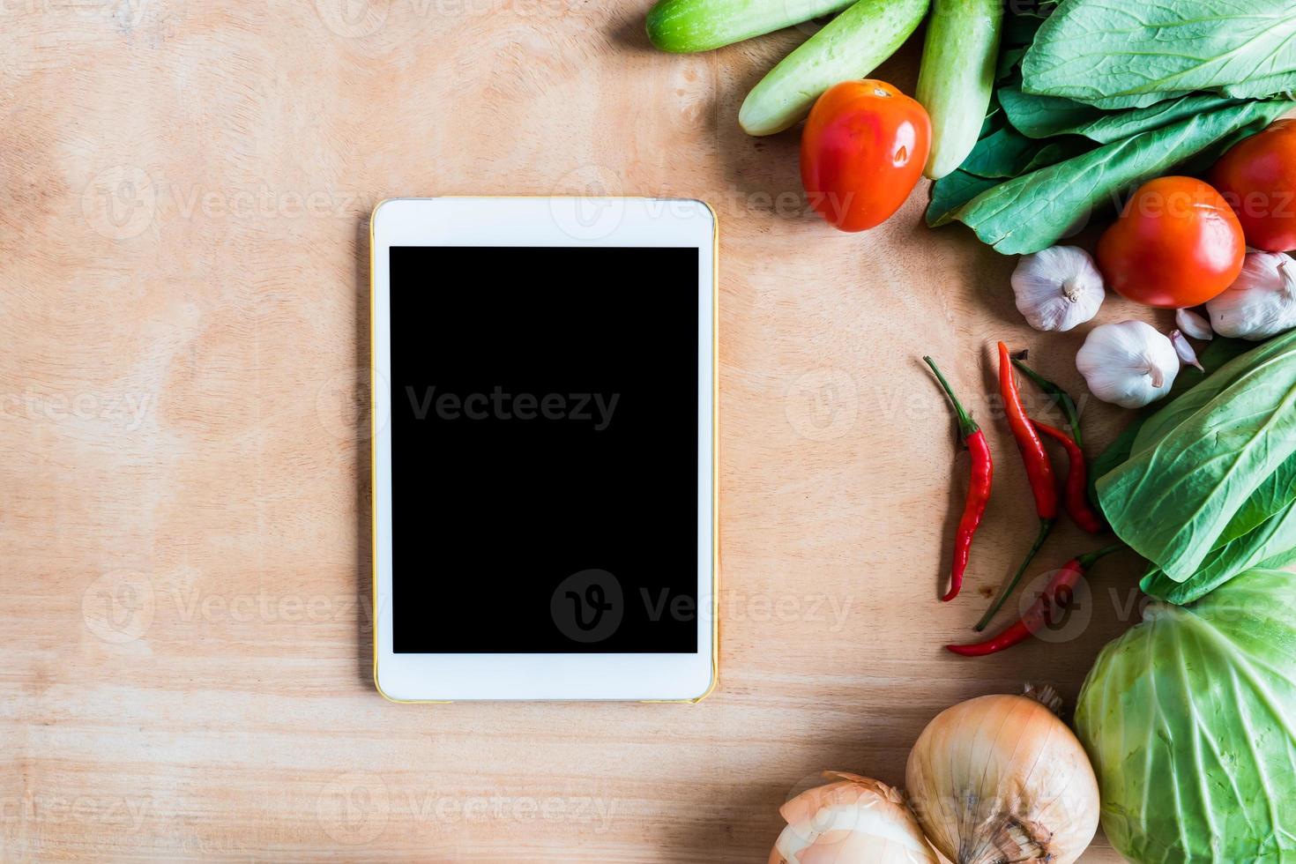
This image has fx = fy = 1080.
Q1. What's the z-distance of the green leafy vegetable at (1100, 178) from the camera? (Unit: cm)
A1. 43

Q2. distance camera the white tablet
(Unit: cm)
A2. 44

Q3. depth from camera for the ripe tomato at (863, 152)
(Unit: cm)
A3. 41

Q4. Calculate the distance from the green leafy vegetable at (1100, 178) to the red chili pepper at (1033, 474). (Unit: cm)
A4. 12

